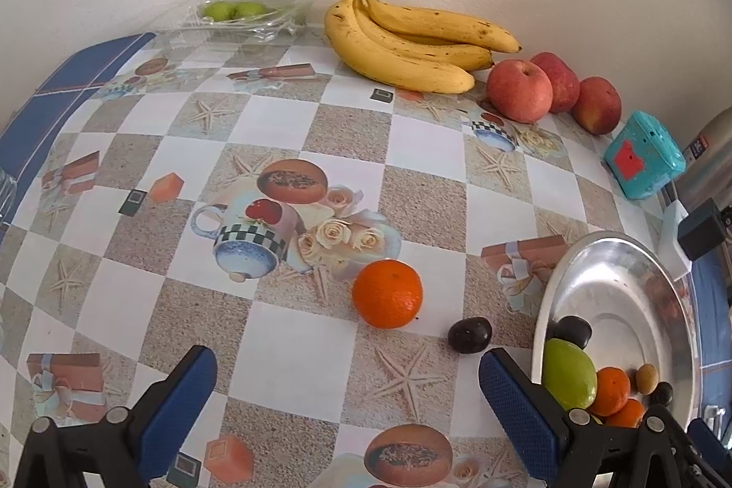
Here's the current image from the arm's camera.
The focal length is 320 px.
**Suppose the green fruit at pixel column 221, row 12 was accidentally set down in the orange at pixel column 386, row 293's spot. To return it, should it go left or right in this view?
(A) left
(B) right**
(A)

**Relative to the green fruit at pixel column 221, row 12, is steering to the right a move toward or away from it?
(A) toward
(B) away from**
(B)

